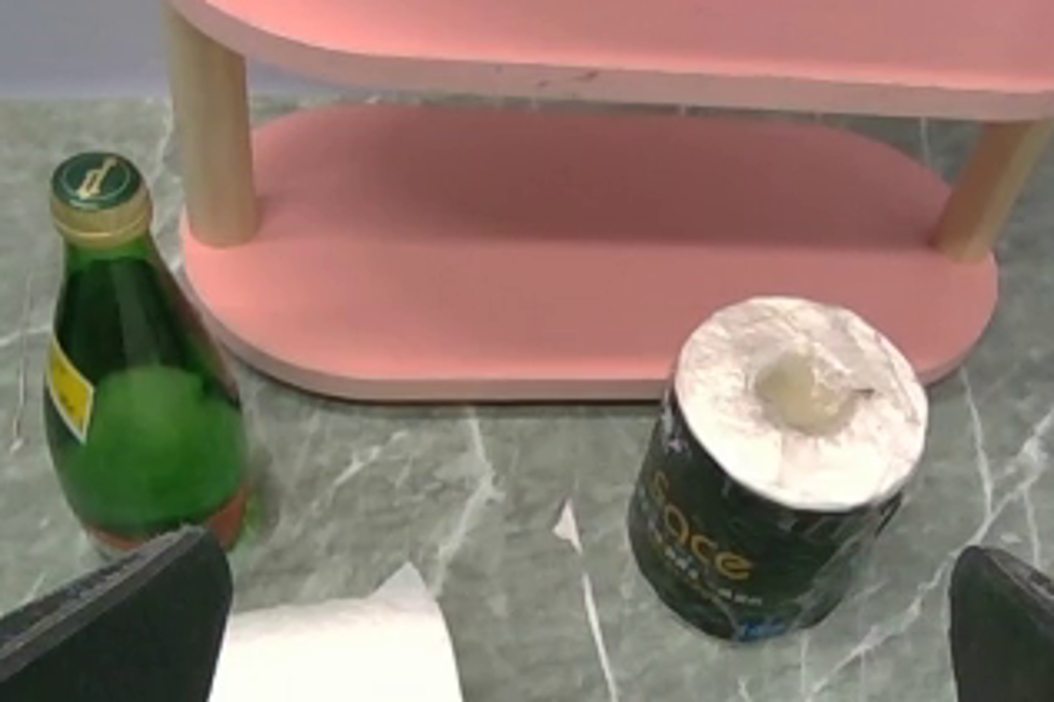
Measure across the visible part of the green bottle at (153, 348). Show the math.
Real span ≈ 5.2 cm
Edge pixels: (51, 355), (214, 345)
Span in the image = sqrt((214 - 51)^2 + (355 - 345)^2) = 163 px
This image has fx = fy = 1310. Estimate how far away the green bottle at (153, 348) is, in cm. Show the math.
Depth = focal length * real span / span in the image = 1310 * 5.2 / 163 = 41.8 cm
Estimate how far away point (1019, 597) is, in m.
0.125
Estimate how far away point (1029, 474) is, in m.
0.620
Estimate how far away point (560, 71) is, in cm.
44.3
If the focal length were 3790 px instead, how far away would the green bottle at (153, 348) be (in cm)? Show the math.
Depth = focal length * real span / span in the image = 3790 * 5.2 / 163 = 120.9 cm
